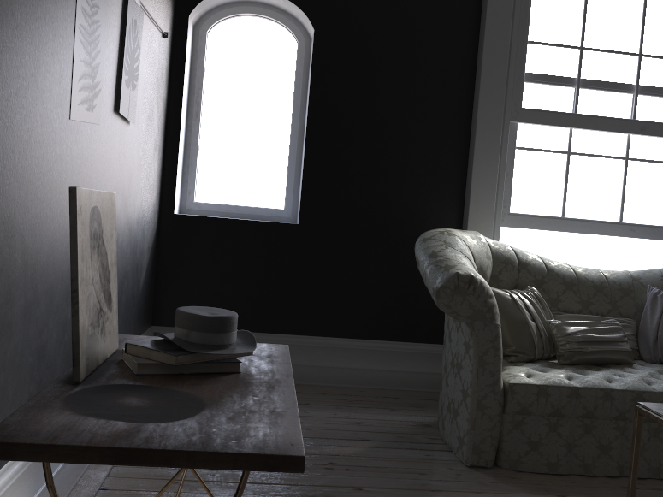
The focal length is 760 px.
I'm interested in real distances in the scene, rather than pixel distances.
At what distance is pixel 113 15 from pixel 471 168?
8.82 ft

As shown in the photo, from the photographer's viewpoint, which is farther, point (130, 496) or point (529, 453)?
point (529, 453)

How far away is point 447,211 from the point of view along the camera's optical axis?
17.2ft

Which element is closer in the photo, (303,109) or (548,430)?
(548,430)

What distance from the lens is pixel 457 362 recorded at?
384 cm

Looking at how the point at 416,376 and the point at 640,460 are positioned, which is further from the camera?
the point at 416,376

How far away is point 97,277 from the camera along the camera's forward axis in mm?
1907

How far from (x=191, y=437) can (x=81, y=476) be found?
200cm

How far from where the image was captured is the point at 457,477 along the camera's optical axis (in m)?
3.46

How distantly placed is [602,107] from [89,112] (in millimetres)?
3632

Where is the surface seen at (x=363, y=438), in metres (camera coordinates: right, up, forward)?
(0.17, -1.00, 3.98)

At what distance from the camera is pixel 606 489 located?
3440 millimetres

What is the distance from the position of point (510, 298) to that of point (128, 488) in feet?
7.38

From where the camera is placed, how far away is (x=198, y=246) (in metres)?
5.10

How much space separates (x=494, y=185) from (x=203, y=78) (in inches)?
85.0

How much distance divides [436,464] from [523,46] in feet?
9.65

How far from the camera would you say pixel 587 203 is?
5278 millimetres

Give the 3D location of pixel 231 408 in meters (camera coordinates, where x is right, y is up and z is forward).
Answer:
(-0.21, -0.34, 1.62)

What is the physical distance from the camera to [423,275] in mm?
3805

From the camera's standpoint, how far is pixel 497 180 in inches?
203

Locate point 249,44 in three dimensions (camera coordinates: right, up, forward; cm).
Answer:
(-58, 144, 540)

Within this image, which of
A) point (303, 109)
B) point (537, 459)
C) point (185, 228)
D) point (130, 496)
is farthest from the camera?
point (303, 109)

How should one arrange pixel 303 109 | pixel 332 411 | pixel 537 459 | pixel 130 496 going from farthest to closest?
pixel 303 109
pixel 332 411
pixel 537 459
pixel 130 496
